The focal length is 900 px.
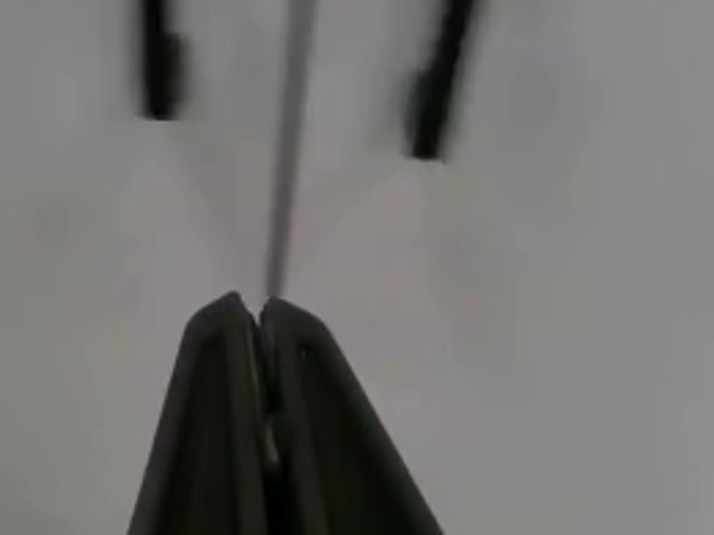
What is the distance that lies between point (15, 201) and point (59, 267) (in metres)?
0.031

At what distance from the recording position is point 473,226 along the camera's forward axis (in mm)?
280

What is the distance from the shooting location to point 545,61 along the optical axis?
24.2 centimetres

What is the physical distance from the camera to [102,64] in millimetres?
251

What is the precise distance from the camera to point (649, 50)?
0.241 m

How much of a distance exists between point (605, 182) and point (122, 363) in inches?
7.40

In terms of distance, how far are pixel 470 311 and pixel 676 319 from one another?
0.211 ft

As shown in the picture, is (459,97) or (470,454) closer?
(459,97)

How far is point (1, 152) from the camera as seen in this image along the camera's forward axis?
0.895ft

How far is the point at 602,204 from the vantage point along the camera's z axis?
27.4cm

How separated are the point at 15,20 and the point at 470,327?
0.175m

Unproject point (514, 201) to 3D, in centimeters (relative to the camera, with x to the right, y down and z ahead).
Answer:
(4.4, -1.8, 27.3)

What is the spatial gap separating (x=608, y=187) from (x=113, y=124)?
0.473ft

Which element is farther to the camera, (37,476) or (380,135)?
(37,476)

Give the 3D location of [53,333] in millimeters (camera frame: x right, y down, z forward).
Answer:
(-118, 25, 333)

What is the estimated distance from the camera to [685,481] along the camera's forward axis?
36.9cm

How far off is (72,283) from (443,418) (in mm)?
150

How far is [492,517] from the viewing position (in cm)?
39.3

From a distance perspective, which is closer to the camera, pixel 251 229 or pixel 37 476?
pixel 251 229

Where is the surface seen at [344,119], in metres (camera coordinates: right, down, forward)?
(-0.005, -0.041, 0.258)

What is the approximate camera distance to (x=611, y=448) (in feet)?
1.172
